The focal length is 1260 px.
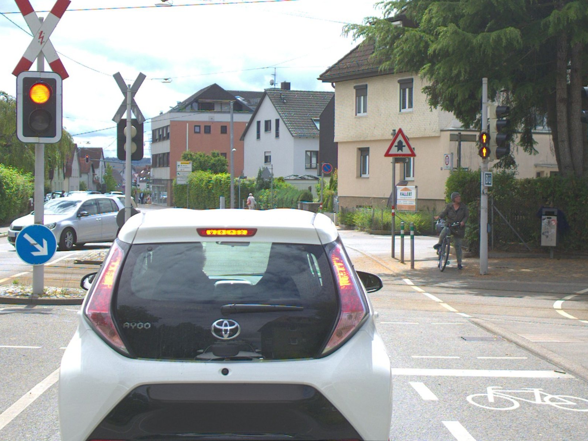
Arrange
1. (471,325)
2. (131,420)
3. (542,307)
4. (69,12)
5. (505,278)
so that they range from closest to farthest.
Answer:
(131,420), (471,325), (69,12), (542,307), (505,278)

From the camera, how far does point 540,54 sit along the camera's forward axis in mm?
28282

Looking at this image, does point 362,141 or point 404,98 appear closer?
point 404,98

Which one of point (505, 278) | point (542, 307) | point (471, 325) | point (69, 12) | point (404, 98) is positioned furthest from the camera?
point (404, 98)

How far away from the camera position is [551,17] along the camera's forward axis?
29.0m

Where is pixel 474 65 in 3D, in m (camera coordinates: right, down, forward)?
(3.75, -3.19, 26.23)

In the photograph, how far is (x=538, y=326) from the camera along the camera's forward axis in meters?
16.8

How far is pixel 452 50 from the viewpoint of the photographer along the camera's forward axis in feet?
87.0

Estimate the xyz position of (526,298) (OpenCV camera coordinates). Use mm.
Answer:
(4062, 1356, 22041)

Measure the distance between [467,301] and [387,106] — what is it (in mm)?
35599

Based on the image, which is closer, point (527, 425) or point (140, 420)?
point (140, 420)

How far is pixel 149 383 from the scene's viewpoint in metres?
5.87

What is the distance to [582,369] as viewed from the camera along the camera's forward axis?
465 inches

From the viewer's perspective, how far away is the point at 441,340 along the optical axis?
1476 cm

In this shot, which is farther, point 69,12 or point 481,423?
point 69,12

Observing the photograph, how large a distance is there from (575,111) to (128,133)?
10.7 m

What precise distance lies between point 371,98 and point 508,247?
93.1 ft

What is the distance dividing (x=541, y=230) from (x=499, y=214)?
135cm

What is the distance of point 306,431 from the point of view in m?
5.82

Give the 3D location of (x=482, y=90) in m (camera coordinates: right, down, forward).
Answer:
(4.08, -2.79, 27.38)

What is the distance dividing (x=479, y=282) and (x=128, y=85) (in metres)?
10.4

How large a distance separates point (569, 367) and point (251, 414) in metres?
6.83

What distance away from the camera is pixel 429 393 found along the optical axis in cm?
1022
